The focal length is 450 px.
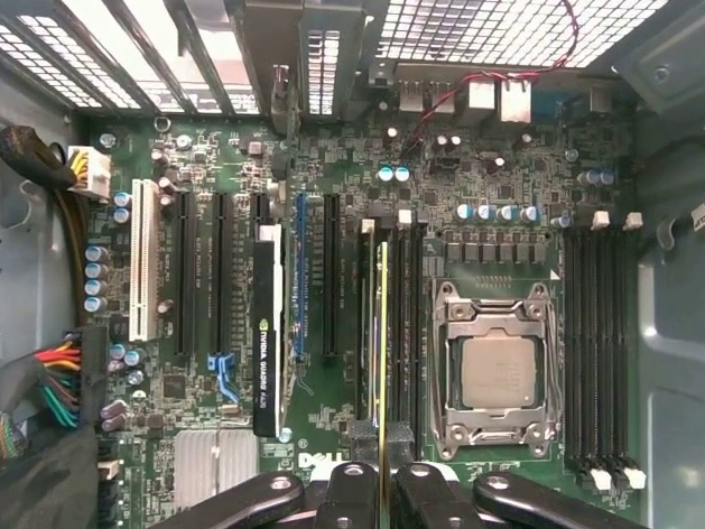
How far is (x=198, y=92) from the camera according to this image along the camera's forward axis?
8.75 inches

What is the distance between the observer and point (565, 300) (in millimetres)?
266

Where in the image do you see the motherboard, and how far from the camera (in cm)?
[331, 142], 25.9 cm

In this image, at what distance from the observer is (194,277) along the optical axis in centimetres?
24.8

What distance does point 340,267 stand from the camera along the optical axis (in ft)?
0.84

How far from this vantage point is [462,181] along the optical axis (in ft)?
0.87

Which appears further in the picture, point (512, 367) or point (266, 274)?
point (512, 367)

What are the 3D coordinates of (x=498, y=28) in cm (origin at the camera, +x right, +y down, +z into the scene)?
(6.4, -10.4, 19.7)

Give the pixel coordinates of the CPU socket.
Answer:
(498, 371)

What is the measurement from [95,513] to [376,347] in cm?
16.2

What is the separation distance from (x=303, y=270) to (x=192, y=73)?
0.369ft

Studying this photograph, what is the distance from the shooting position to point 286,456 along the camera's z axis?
24.9 centimetres

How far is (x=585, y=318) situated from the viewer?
0.27 m

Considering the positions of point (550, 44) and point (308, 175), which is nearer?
point (550, 44)

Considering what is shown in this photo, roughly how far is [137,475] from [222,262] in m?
0.13

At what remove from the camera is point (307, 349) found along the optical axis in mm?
253

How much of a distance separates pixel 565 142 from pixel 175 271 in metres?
0.24

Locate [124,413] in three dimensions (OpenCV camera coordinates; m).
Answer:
(-0.126, 0.082, 0.242)
